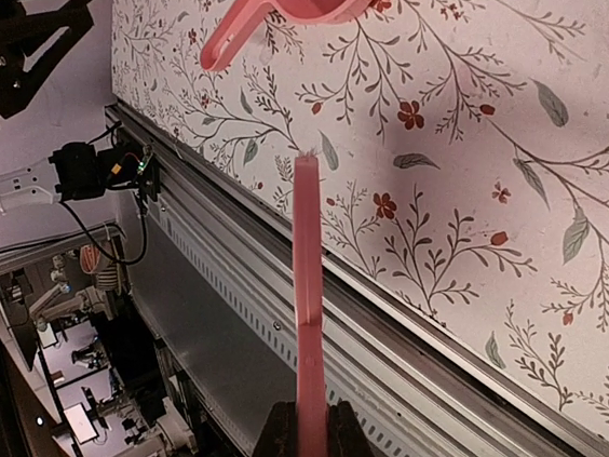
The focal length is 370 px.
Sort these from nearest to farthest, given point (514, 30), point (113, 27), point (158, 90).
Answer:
point (514, 30) < point (158, 90) < point (113, 27)

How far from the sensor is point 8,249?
2.109 feet

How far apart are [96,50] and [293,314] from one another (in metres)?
0.655

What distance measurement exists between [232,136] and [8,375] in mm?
5483

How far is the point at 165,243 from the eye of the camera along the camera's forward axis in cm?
58.0

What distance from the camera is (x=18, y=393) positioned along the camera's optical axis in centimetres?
356.7

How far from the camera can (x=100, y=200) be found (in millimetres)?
775

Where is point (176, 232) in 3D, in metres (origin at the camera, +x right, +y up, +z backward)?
(-0.189, -0.006, -0.524)

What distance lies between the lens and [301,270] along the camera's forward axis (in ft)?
0.412

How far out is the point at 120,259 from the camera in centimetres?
87.2

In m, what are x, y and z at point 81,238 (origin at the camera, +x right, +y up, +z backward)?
(-0.533, -0.023, -0.772)

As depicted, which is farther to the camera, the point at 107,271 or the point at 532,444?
the point at 107,271

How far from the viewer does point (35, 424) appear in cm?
351.2

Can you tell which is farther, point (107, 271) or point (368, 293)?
point (107, 271)

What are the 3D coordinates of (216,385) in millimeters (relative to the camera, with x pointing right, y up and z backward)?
(-162, -287, -624)

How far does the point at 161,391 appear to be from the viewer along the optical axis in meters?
3.309

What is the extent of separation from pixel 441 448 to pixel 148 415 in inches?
137.21

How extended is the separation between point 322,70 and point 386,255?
0.136 m

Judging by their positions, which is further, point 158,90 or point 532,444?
point 158,90

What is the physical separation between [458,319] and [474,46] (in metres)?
0.163

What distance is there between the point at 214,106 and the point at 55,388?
4314 millimetres

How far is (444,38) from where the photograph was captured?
0.172 m

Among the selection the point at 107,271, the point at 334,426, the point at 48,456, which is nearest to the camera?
the point at 334,426
